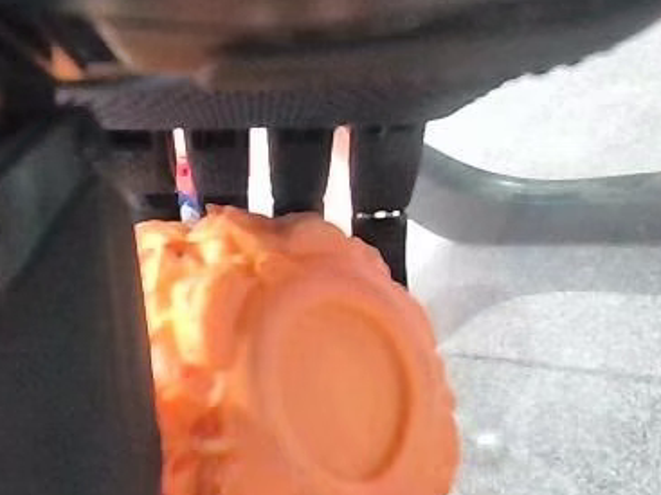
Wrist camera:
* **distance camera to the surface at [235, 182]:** 12.9 centimeters
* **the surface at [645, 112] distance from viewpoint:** 66.4 centimeters
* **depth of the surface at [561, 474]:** 54.6 centimeters
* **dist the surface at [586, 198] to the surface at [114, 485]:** 63.6 centimeters
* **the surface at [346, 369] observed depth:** 10.7 centimeters
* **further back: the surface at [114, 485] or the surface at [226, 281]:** the surface at [226, 281]
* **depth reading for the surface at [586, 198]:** 62.1 centimeters
